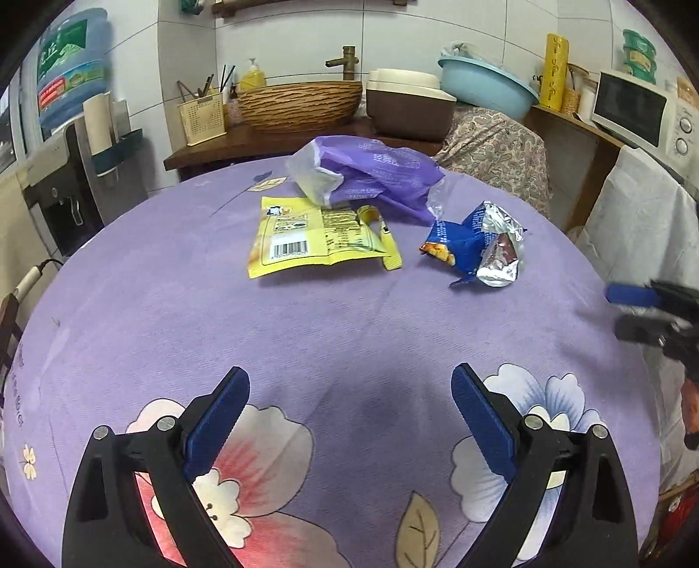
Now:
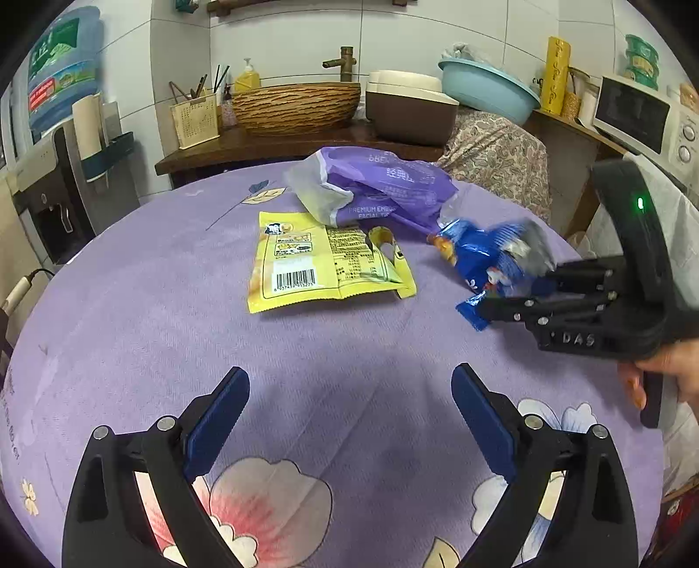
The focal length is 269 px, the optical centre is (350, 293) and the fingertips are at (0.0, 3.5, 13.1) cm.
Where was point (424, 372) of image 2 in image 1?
[405, 337]
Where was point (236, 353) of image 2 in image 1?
[234, 316]
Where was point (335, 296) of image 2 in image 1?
[324, 262]
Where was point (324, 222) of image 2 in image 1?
[319, 204]
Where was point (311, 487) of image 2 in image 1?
[295, 432]
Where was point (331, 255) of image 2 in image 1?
[323, 230]
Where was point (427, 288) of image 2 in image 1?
[413, 262]
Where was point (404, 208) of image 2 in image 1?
[391, 190]
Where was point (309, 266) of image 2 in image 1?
[303, 238]
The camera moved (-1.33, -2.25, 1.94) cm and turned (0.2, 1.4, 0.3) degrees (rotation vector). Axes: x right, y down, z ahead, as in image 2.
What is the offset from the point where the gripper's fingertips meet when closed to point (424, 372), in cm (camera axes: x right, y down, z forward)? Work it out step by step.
Same point in image 1: (405, 337)
Lens distortion: too large to triangulate
Depth ≈ 16.3 cm
Right of the camera ≈ 4.7 cm
Down from the camera ≈ 5.1 cm
From the fingertips = (right, down, depth) - fingertips = (4.7, 5.1, 16.3) - (0.0, 3.5, 13.1) = (4.7, 1.6, 3.2) cm
Would the fingertips close on that exact spot? no
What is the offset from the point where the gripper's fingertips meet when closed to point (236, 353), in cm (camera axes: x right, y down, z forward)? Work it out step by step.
Same point in image 1: (234, 316)
Lens distortion: too large to triangulate
Depth ≈ 16.2 cm
Right of the camera ≈ -7.5 cm
Down from the camera ≈ 4.0 cm
From the fingertips = (right, down, depth) - fingertips = (-7.5, 4.0, 16.2) - (0.0, 3.5, 13.1) = (-7.5, 0.5, 3.1) cm
Would the fingertips close on that exact spot? no
